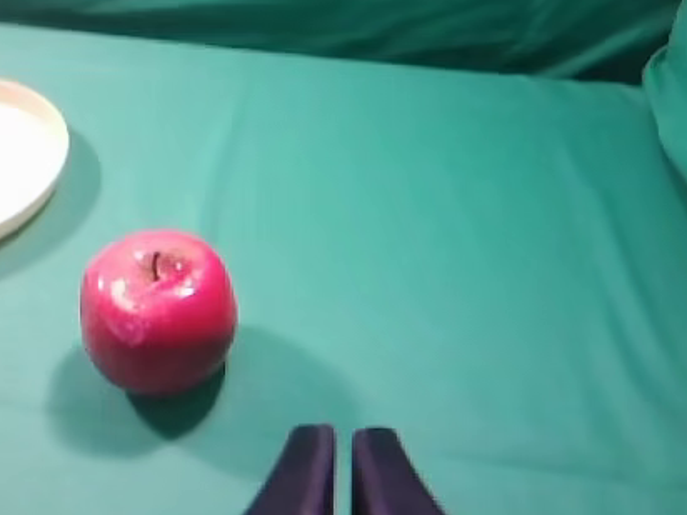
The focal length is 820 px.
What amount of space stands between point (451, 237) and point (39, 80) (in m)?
0.34

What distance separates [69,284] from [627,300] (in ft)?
1.06

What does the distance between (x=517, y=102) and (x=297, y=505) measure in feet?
1.88

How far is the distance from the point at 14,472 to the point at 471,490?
21.4 centimetres

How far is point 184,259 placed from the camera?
15.58 inches

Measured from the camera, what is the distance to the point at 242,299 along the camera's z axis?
18.53 inches

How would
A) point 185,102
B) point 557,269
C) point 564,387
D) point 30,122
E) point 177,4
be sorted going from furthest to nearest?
point 177,4
point 185,102
point 30,122
point 557,269
point 564,387

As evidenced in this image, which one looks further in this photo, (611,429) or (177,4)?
(177,4)

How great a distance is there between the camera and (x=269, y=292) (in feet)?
1.56

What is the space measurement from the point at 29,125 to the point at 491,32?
367mm

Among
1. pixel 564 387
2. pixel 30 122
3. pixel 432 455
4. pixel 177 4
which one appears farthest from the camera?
pixel 177 4

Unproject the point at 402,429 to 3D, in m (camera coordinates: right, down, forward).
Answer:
(0.030, 0.086, 0.413)

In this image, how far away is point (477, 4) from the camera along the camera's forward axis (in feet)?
2.17

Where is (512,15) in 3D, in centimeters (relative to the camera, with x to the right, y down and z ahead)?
(13.6, -19.5, 66.5)

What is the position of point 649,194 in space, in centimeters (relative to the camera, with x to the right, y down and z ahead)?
(20.4, -4.2, 55.5)

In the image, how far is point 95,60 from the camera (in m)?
0.64

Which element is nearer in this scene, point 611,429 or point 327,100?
point 611,429

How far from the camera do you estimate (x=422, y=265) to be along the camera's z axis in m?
0.50

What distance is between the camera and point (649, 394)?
0.44 metres

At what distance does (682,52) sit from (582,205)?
0.498 feet

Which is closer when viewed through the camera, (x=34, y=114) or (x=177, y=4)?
(x=34, y=114)

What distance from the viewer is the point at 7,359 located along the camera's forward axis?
433 millimetres

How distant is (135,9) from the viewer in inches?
27.24
